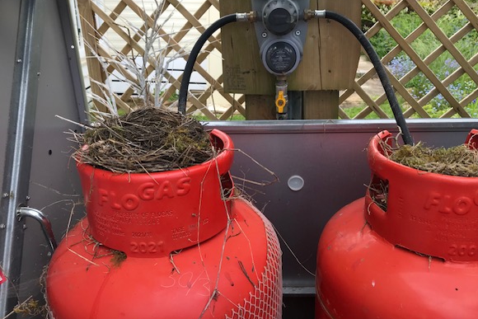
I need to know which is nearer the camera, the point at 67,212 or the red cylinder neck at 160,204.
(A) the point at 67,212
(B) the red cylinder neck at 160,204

B

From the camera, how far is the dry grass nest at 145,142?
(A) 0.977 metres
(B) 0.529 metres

A

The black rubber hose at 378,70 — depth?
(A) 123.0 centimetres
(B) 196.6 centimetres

A

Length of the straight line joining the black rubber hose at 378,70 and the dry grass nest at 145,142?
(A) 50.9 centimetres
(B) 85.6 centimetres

A

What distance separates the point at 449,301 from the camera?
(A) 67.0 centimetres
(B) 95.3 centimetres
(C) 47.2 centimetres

B

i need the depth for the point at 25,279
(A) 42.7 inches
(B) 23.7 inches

A

